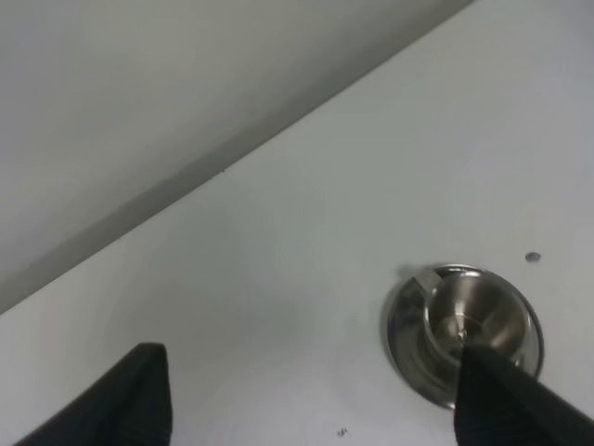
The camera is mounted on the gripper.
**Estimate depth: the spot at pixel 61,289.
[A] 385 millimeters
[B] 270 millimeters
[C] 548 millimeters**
A

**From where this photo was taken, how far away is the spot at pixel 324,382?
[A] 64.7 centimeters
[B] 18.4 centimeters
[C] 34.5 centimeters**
C

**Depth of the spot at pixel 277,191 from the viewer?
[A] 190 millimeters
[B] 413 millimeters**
B

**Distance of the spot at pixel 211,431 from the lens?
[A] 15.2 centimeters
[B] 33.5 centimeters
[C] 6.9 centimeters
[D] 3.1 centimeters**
B

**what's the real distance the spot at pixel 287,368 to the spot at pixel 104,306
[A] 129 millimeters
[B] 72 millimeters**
A

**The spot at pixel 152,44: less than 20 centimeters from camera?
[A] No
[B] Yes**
A

